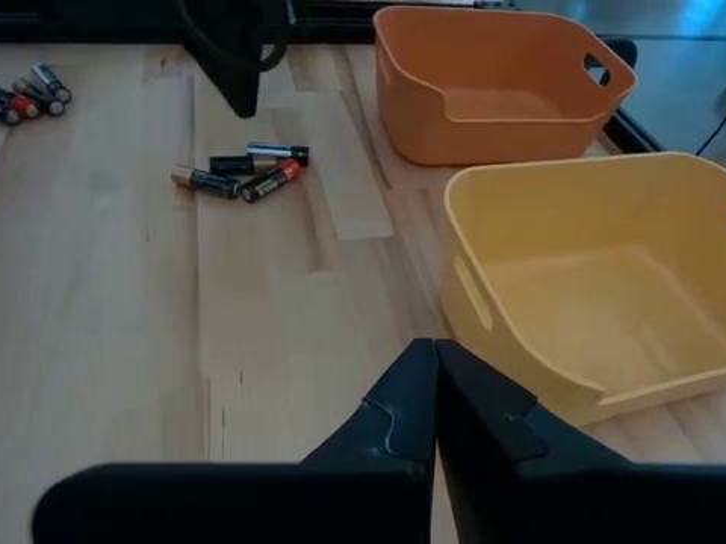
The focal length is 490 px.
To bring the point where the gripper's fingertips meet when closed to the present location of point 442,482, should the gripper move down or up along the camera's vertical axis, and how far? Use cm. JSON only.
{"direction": "down", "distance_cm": 8.3}

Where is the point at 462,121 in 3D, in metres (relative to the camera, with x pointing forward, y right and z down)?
(0.372, 0.075, -0.114)

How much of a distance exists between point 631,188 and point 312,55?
352 millimetres

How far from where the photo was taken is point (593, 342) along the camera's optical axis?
0.302m

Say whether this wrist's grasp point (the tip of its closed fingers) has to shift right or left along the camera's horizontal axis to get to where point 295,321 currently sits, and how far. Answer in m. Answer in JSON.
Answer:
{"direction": "left", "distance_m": 0.054}

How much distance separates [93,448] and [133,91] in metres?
0.329

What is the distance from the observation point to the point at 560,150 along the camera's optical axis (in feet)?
1.352

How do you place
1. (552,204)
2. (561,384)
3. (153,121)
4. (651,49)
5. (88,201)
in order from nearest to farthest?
(561,384)
(552,204)
(88,201)
(153,121)
(651,49)

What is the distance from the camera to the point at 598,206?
0.321m

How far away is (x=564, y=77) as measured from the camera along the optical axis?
47.3 cm

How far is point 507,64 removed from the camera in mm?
485

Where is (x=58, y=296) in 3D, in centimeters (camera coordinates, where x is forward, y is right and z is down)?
(28.9, -17.6, 1.4)

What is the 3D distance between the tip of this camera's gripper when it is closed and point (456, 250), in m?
0.148

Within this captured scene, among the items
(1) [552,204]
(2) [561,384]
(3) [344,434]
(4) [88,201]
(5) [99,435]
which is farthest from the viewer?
(4) [88,201]

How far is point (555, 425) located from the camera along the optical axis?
0.065m

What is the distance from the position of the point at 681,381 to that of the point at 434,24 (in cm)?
36.6

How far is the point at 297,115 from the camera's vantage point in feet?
1.447

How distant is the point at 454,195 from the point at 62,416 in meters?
0.228

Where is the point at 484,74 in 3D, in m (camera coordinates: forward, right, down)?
(0.490, 0.122, -0.198)

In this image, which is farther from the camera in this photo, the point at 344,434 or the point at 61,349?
the point at 61,349

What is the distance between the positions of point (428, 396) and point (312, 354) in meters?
0.209

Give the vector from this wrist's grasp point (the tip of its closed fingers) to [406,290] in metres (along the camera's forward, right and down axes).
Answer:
(0.208, 0.014, -0.007)

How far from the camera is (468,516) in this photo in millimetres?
75

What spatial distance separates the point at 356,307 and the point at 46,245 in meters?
0.199

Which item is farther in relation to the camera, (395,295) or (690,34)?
(690,34)

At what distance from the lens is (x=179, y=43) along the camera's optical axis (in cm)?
50.9

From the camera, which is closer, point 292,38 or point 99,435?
point 99,435
